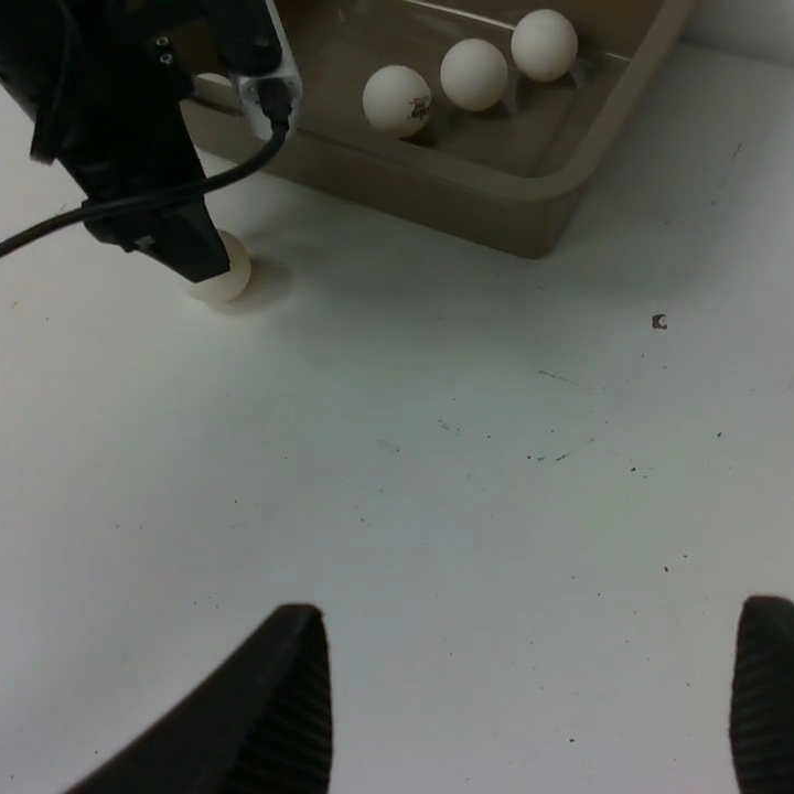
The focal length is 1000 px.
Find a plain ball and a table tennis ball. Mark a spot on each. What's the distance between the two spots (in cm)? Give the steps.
Plain ball: pixel (475, 64), depth ≈ 58.2 cm
Table tennis ball: pixel (397, 97), depth ≈ 57.7 cm
Offset in the image plane ≈ 5.0 cm
Depth offset = 58.2 − 57.7 = 0.5 cm
Distance = √(offset in the image plane² + depth offset²) = √(5.0² + 0.5²) = 5.0 cm
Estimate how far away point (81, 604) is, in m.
0.47
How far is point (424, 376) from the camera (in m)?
0.52
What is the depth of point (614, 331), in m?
0.53
